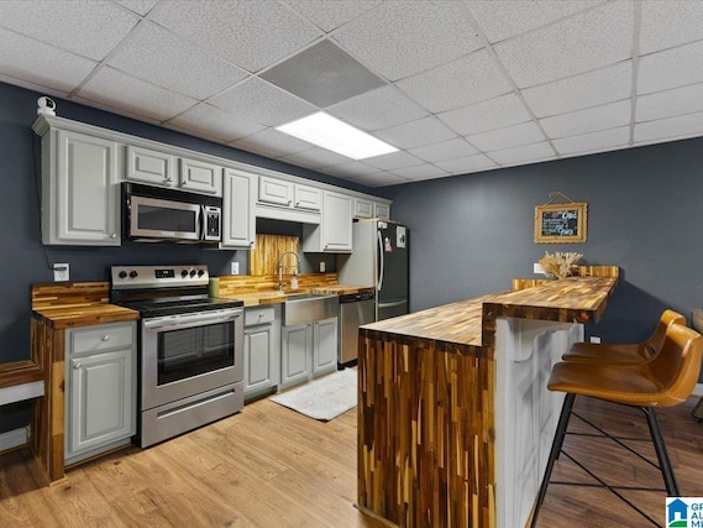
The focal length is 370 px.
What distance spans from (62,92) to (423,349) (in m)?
3.02

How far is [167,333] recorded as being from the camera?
264 centimetres

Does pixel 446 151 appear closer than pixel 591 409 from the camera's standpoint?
No

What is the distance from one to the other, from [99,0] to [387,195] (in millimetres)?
4389

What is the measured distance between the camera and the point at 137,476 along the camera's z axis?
2.22 metres

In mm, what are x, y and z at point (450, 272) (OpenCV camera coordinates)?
(1369, 119, 5077)

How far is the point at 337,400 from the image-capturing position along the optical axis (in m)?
3.38

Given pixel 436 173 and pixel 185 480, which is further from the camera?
pixel 436 173

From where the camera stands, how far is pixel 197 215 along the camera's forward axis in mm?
3115

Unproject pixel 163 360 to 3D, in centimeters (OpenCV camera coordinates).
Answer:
(-135, 69, 264)

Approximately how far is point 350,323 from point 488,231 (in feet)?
7.10

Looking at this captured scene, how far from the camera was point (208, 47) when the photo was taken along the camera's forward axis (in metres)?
2.07

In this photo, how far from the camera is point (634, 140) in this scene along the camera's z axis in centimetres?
362

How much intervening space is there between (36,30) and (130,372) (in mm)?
2061

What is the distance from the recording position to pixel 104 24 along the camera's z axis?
6.11 ft

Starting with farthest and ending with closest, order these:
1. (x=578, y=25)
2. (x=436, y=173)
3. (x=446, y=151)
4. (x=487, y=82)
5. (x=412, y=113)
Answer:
(x=436, y=173), (x=446, y=151), (x=412, y=113), (x=487, y=82), (x=578, y=25)

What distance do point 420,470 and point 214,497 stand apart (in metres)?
1.20

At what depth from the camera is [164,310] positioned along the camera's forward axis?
260 cm

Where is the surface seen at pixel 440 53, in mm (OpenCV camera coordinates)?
(515, -1217, 2123)

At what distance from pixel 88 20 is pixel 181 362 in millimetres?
2163

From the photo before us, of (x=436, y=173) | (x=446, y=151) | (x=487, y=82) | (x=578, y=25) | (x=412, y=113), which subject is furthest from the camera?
(x=436, y=173)

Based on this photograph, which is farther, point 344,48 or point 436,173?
point 436,173

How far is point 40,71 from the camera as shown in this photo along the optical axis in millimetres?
2312
